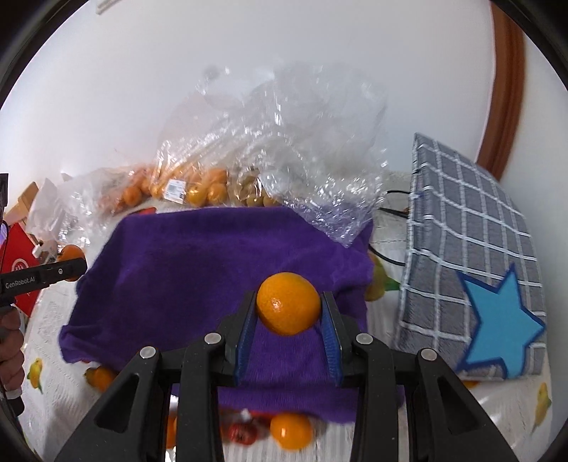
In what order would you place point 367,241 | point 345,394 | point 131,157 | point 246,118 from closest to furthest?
point 345,394 → point 367,241 → point 246,118 → point 131,157

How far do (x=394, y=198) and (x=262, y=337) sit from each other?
10.26 inches

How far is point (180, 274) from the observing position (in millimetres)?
239

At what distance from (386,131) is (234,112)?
280mm

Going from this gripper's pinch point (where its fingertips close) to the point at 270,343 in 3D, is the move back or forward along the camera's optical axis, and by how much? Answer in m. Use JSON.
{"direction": "forward", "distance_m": 0.052}

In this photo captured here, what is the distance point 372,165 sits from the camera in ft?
0.672

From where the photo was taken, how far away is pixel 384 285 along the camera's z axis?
0.220 metres

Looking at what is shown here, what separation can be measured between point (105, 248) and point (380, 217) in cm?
39.7

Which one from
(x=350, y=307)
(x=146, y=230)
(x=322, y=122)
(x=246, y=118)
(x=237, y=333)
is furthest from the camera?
(x=246, y=118)

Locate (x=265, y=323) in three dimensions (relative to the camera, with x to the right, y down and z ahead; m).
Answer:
(-0.011, 0.042, 0.106)

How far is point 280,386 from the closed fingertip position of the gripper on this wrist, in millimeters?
87

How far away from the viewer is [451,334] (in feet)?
0.487

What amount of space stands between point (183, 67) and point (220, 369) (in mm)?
449

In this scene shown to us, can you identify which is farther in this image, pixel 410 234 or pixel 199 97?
pixel 199 97

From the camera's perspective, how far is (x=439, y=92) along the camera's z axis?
0.882ft

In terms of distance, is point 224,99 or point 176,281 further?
point 224,99

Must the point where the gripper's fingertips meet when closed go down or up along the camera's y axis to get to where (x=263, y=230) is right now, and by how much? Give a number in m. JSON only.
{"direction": "up", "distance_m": 0.050}

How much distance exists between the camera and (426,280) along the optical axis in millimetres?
192

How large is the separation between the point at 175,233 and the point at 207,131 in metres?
0.184

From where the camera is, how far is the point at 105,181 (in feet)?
1.013

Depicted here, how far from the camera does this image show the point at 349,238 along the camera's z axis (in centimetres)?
20.8

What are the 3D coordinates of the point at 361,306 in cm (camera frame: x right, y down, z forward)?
(6.2, 5.4, 16.9)

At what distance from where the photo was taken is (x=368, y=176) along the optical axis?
0.211m

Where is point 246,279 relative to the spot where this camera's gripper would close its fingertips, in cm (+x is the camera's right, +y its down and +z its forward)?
(-4.5, 0.4, 10.0)

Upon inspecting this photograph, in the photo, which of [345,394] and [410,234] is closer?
[345,394]

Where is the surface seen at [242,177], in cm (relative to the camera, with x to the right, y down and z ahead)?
(-6.5, -9.2, 30.5)

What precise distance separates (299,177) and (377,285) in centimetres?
15.5
